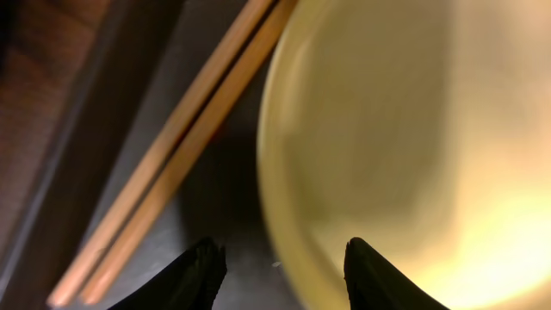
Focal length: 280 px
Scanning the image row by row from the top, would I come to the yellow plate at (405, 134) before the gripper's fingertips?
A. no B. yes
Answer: B
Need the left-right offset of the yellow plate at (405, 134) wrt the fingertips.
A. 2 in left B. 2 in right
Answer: B
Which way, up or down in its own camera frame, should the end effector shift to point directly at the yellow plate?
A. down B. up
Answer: B
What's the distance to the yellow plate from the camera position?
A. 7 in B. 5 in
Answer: B
